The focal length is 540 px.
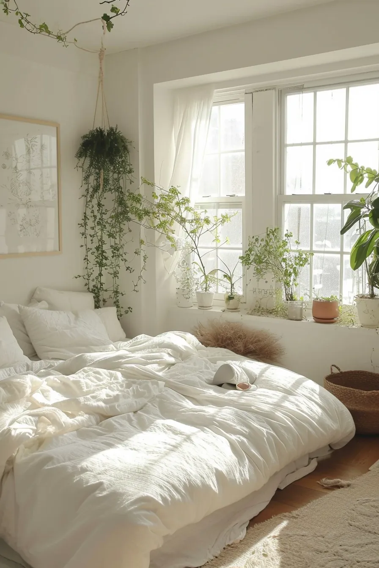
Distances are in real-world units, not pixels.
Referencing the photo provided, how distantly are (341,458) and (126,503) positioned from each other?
1.79 meters

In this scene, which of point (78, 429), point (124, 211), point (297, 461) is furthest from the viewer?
point (124, 211)

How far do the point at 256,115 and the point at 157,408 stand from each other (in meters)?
2.71

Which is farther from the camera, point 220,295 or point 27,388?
point 220,295

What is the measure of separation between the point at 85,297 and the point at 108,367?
4.43 feet

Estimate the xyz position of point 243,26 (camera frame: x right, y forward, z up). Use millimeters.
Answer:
(398, 3994, 1903)

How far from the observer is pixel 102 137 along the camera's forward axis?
4406mm

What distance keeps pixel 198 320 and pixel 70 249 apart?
1237 mm

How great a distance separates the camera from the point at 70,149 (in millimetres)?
4508

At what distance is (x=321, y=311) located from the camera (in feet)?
13.3

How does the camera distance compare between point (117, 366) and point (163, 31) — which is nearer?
point (117, 366)

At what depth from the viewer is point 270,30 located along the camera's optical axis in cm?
388

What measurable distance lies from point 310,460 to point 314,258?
1.75 meters

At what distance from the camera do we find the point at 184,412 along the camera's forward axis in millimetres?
2732

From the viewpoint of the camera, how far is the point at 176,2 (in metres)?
3.58

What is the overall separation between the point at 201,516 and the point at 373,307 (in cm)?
220

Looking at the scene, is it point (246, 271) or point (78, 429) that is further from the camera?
point (246, 271)

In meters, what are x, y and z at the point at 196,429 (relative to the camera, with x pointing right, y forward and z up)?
(0.03, 2.55, -0.69)

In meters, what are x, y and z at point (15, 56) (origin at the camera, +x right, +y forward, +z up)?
(-1.28, 3.98, 1.67)

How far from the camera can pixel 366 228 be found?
4090mm

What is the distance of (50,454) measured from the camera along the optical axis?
2.25m

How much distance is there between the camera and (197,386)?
311 centimetres

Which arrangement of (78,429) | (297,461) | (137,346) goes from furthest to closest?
(137,346), (297,461), (78,429)
